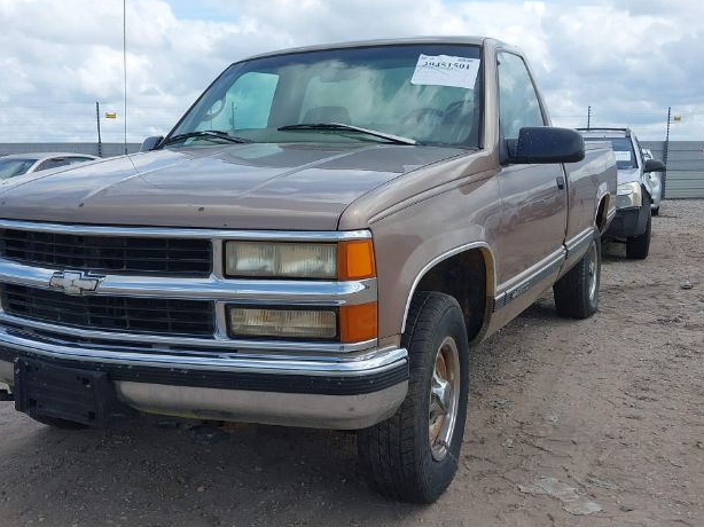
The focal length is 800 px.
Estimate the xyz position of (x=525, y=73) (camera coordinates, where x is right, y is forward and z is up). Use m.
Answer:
(1.06, 4.98, 1.16)

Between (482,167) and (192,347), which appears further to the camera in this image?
(482,167)

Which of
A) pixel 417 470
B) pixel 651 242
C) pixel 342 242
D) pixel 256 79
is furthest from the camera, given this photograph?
pixel 651 242

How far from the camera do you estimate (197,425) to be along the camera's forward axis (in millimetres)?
3790

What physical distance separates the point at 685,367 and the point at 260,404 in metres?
3.35

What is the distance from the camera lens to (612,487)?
3.36 meters

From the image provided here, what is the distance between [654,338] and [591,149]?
1.51 meters

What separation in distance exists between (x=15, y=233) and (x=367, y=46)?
2.08 meters

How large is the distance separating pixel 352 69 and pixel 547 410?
2.05 metres

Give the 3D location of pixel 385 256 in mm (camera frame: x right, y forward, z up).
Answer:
(109, 2617, 24)

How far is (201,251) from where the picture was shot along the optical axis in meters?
2.59

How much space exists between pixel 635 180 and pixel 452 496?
24.9 feet

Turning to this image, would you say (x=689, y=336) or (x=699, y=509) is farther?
(x=689, y=336)

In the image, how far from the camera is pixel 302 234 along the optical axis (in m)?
2.49

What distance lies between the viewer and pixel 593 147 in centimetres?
636

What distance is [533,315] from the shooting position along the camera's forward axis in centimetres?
657

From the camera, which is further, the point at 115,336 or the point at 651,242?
the point at 651,242

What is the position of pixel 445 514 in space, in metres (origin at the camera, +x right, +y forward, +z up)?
(0.36, 3.11, -0.97)

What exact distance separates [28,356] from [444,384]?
161 centimetres

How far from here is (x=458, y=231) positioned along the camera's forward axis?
318 centimetres

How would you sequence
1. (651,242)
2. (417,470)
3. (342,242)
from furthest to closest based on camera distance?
(651,242) → (417,470) → (342,242)

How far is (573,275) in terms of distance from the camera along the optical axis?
6175mm

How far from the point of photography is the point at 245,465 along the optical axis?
3.53 metres
